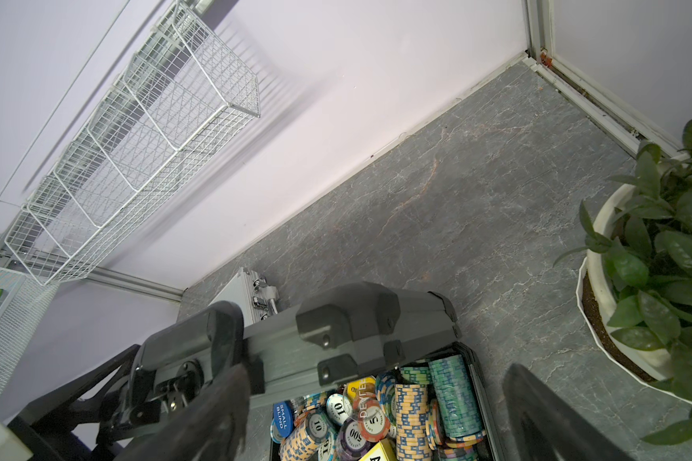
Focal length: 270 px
<question>What distance along the pointing axis separates the jaws from the potted plant located at (671, 267) (cm)? Roughly is fine. Digits only.</question>
<answer>7</answer>
<question>Need the left-right offset of the potted plant located at (671, 267) wrt the fingertips. (Unit: cm) Roughly is fine. Digits only. Use signs: + is right.</question>
<answer>18</answer>
